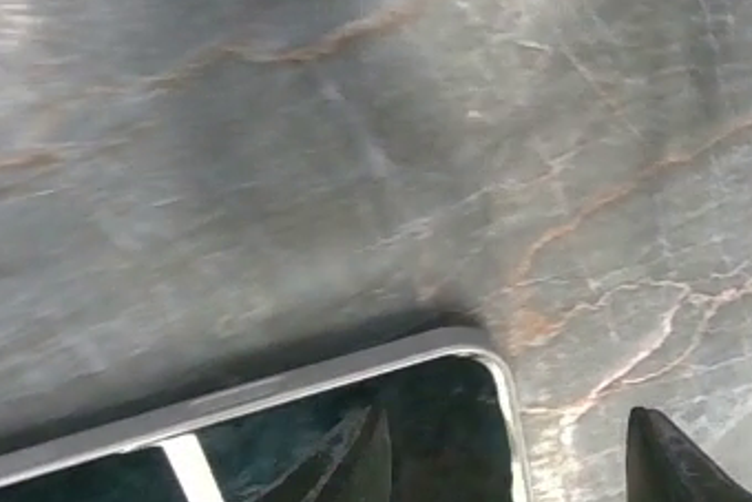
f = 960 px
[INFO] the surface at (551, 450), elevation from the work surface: 0.0 centimeters.
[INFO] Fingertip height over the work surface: 4.6 centimeters.
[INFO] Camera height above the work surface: 15.6 centimeters.
